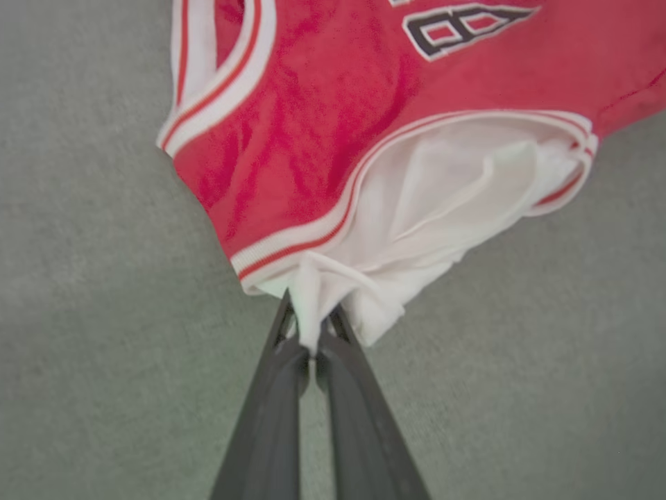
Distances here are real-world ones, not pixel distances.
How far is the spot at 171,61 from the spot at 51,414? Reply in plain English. Roughly 17.5 cm.
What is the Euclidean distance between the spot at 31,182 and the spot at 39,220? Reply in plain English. Somewhere around 2.0 cm.
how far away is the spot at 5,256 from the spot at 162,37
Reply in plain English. About 13.2 cm, straight-line.
